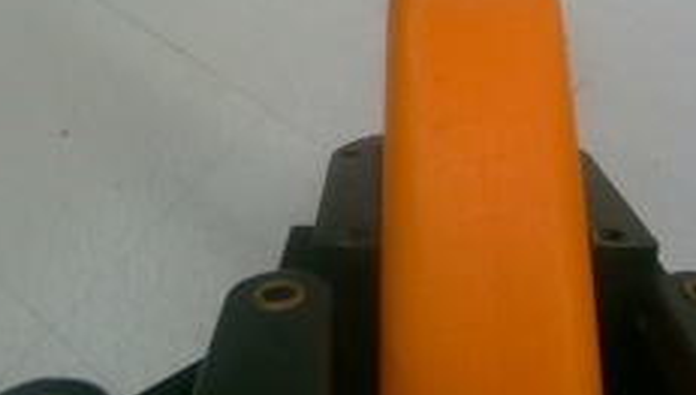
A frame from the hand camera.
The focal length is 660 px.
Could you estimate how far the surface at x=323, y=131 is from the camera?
8.5 in.
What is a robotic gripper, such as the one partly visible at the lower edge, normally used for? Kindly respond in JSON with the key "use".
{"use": "Grasping, holding and moving objects"}
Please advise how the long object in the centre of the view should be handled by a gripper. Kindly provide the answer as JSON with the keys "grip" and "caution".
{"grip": "Hold it firmly from both long sides, keeping it aligned between the jaws.", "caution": "Its surface looks smooth, so confirm that it does not slip before moving it."}
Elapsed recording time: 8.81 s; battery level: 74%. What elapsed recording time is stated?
8.81 s
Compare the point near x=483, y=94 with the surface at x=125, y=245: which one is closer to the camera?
The point near x=483, y=94.
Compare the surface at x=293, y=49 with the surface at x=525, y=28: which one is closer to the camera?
The surface at x=525, y=28.
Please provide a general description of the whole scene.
A long, smooth orange object extends from the top to the bottom of the view. Dark mechanical parts, some with round holes, are visible on either side of it. Behind them is a pale grey surface marked with thin lines.
